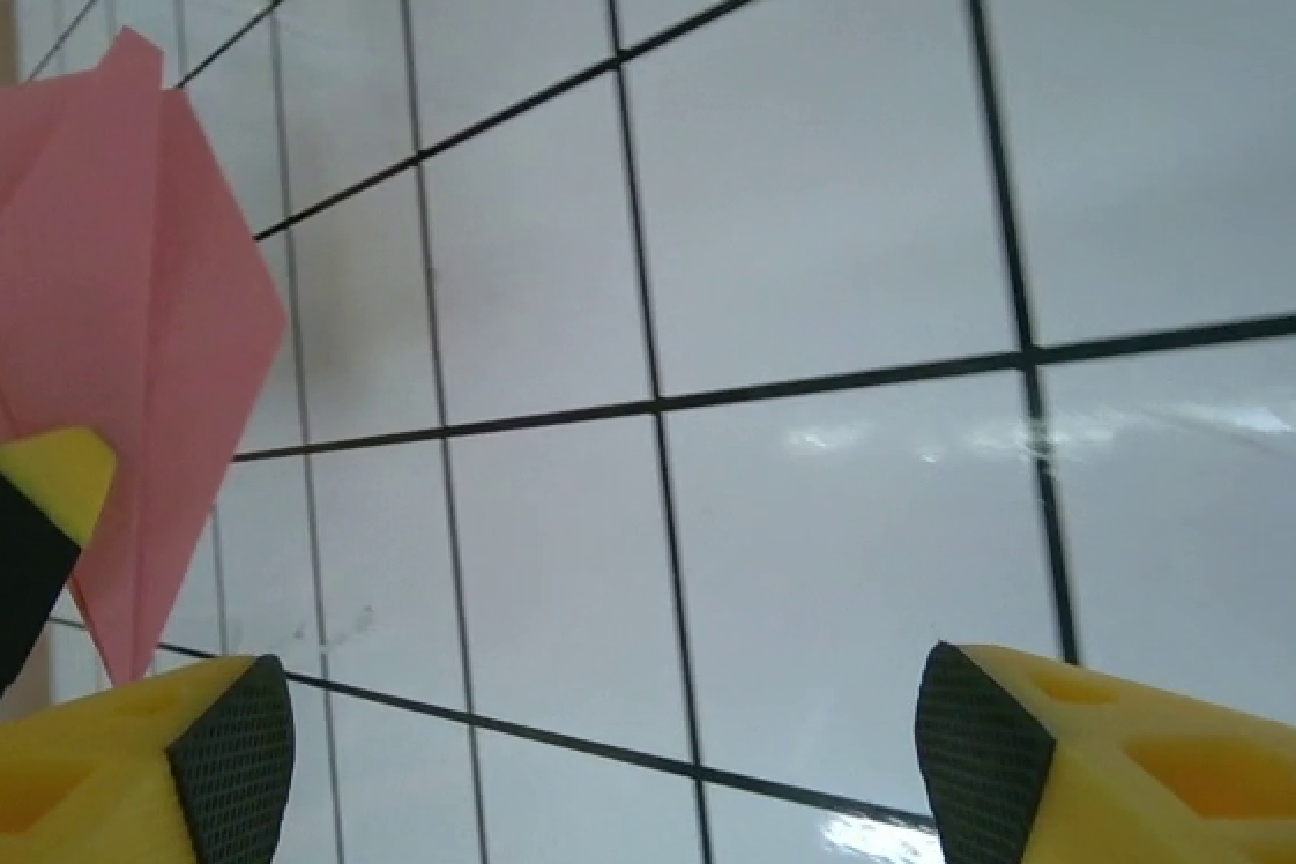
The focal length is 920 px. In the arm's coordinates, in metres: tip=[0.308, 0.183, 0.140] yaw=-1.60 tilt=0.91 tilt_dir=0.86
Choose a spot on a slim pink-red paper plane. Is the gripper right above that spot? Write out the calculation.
Slim pink-red paper plane: at (114, 292)
Going straight down, the gripper lands at: (1056, 548)
Offset right in the picture ~ -0.229 m
Offset up in the picture ~ 0.069 m
Picture right, in the arm's axes = (cos(yaw), sin(yaw)) = (cos(-1.60), sin(-1.60)) = (-0.029, -1.000)
Picture up, in the arm's axes = (-sin(yaw), cos(yaw)) = (1.000, -0.029)
Move = offset right * picture right + offset up * picture up = -0.229 * (-0.029, -1.000) + 0.069 * (1.000, -0.029) = (0.076, 0.227) m
Target = tip + move = (0.308, 0.183) + (0.076, 0.227) = (0.384, 0.410) m
Distance to move = sqrt(0.076**2 + 0.227**2) = 0.239 m
Lined up (within 0.02 m)? 0.239 >= 0.02, so no
